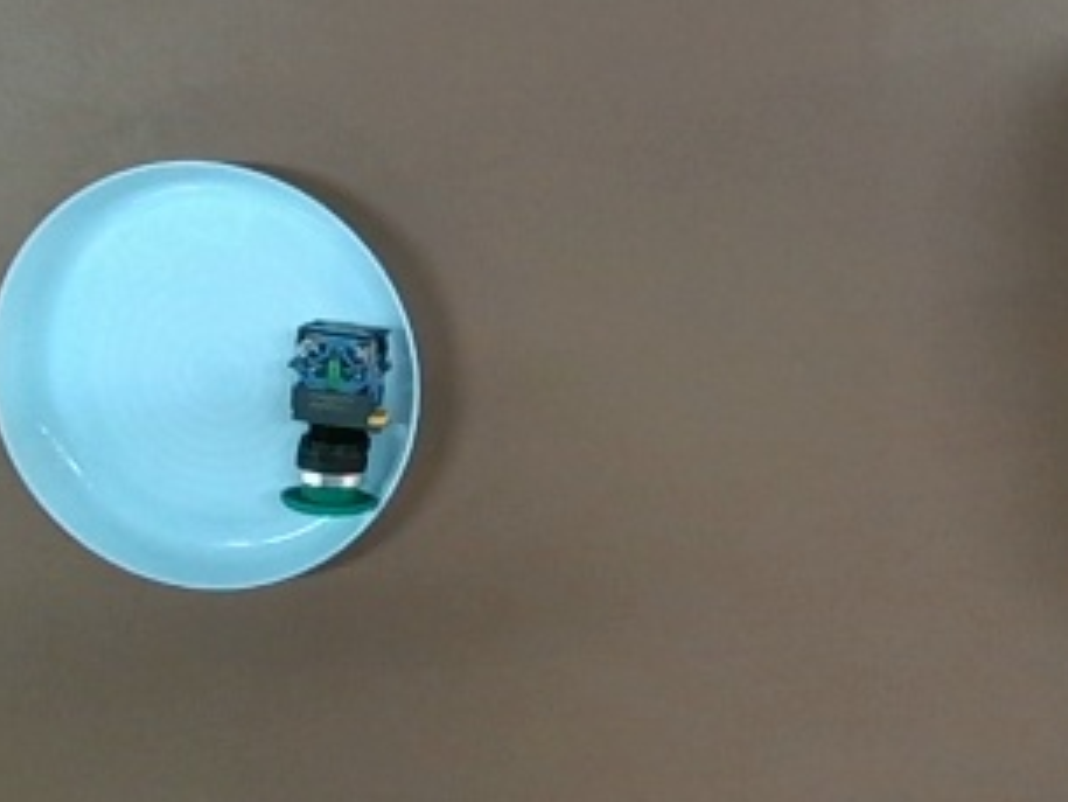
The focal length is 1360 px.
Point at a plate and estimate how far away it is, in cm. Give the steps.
Pixel: (155, 299)
Edges: (204, 162), (204, 586)
Span in the image = 586 - 162 = 424 px
Real span ~ 18.3 cm
Depth = focal length * real span / span in the image = 1360 * 18.3 / 424 = 58.7 cm
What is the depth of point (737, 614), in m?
0.599
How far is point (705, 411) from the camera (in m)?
0.584
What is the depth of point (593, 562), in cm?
59.8
